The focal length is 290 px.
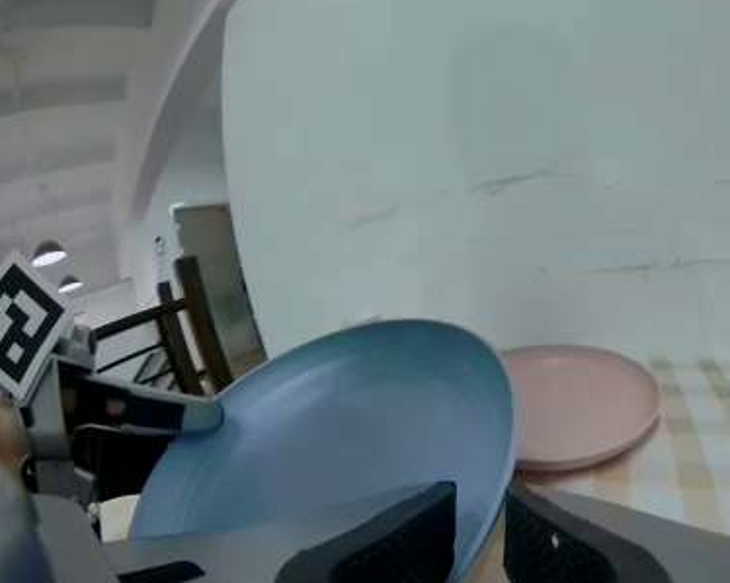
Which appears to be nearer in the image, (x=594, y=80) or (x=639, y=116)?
(x=639, y=116)

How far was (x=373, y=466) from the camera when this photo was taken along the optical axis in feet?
0.508

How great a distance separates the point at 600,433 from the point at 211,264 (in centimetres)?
497.4

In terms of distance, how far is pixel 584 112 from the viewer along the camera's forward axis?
0.319 metres

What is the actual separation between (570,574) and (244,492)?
7.92 inches

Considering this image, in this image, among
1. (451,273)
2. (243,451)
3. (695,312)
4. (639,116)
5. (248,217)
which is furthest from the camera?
(248,217)

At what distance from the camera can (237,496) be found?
178 millimetres

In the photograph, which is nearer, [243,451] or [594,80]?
[243,451]

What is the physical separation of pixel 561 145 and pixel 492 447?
436 millimetres

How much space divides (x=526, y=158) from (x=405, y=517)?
48.3cm

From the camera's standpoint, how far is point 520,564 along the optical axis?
6.2 centimetres

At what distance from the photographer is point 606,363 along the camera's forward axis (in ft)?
0.905

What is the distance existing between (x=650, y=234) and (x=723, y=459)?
1.010 feet

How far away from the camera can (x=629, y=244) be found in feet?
0.985

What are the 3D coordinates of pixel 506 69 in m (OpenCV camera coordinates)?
(0.189, -0.367, 0.389)

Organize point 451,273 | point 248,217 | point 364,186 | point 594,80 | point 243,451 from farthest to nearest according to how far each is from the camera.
point 248,217 → point 364,186 → point 451,273 → point 594,80 → point 243,451

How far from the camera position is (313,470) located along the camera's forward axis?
17.1cm

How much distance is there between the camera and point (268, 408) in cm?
23.3

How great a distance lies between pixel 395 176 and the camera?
0.583 metres

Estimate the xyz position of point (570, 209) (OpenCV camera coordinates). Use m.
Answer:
(0.286, -0.133, 0.357)

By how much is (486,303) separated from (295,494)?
0.424 meters

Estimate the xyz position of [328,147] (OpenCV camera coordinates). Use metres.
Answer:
(-0.098, -0.336, 0.708)

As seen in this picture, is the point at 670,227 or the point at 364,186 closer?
the point at 670,227
